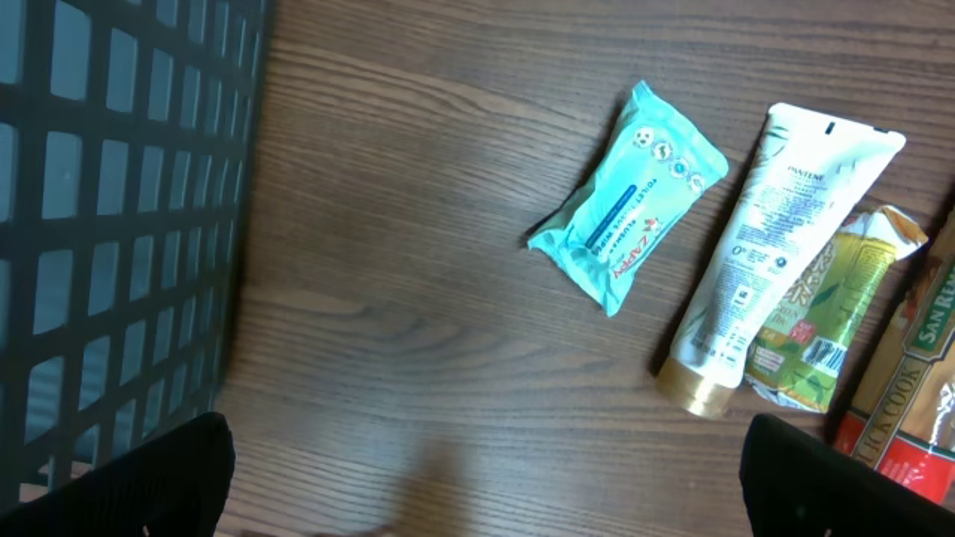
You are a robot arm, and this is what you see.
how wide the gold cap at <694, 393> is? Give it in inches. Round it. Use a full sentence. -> Measured across, the gold cap at <694, 393> comes to 1in.
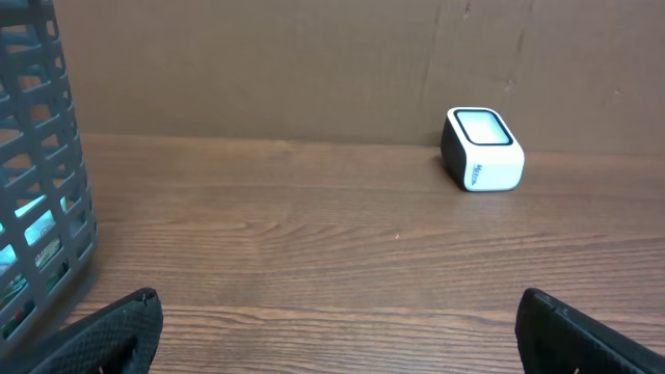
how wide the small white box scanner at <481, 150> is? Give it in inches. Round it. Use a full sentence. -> Measured across, the small white box scanner at <481, 150> comes to 5in.
